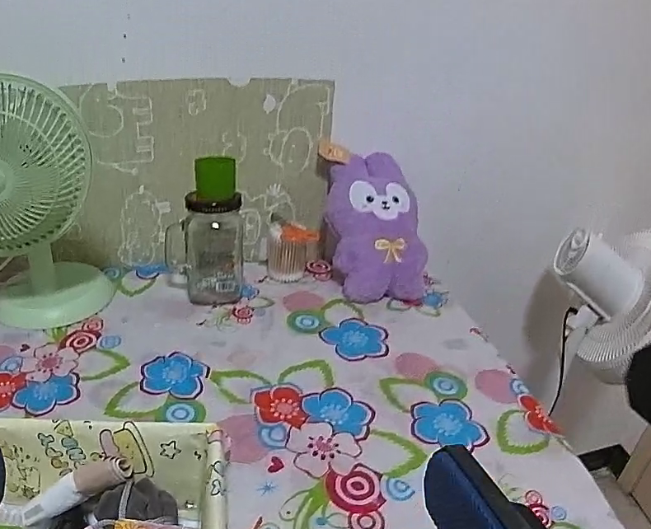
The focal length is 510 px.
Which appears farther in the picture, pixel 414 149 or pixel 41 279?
pixel 414 149

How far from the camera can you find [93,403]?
44.8cm

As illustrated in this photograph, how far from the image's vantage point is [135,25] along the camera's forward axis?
61.2 cm

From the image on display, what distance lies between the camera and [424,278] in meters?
0.778

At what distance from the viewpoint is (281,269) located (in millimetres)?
734

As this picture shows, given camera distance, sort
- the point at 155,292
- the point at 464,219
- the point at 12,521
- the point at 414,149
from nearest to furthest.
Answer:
1. the point at 12,521
2. the point at 155,292
3. the point at 414,149
4. the point at 464,219

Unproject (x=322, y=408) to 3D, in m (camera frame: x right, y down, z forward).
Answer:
(0.000, 0.140, 0.484)

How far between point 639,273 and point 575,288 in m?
0.133

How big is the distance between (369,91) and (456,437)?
506mm

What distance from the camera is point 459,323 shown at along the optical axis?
663mm

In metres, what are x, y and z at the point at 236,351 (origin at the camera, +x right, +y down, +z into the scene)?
(-0.099, 0.098, 0.560)

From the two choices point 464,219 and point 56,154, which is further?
point 464,219

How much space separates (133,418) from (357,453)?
0.211 m

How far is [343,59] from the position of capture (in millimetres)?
706

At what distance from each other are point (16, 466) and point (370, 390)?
0.348 m

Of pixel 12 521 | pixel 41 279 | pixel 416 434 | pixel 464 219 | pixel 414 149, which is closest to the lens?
pixel 12 521

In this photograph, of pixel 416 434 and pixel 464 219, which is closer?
pixel 416 434

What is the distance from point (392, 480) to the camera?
1.306 ft

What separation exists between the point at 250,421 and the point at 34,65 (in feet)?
1.851

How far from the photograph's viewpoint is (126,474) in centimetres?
28.9

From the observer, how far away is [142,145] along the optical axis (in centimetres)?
68.3

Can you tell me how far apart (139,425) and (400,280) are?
0.460 metres

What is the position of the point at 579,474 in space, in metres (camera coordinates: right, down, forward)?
(0.256, 0.190, 0.416)
